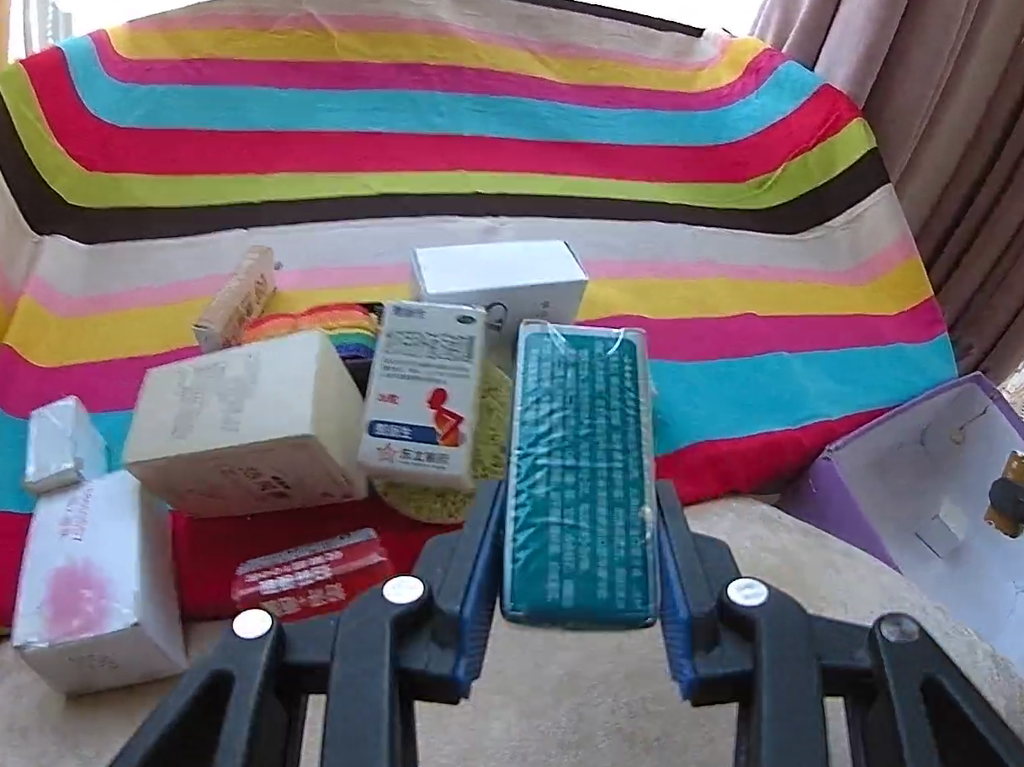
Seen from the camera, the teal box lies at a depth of 10.0 cm.
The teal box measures 2.9 cm across.
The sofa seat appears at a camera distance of 11.8 cm.
